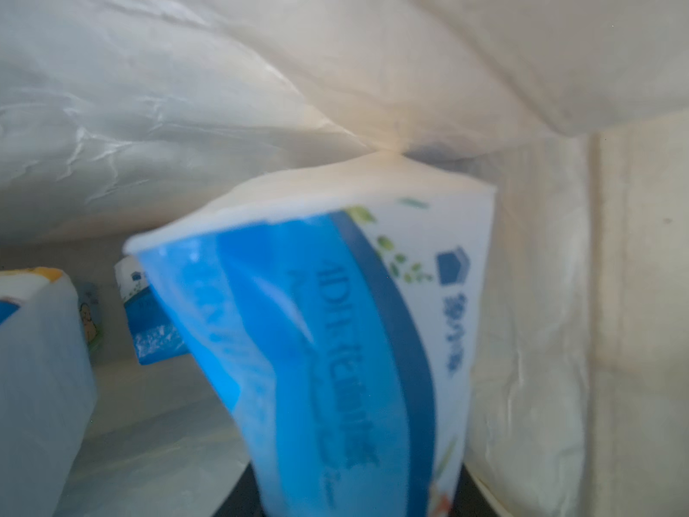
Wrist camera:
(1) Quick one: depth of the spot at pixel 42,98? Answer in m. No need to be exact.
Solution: 0.08 meters
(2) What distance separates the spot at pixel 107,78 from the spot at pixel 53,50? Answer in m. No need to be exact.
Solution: 0.01 meters
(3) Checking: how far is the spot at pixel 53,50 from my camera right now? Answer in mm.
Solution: 71 millimeters
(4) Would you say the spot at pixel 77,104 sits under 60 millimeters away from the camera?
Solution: No
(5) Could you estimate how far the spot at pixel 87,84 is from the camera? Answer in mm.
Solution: 81 millimeters
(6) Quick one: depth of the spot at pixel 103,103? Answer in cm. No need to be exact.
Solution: 9 centimeters
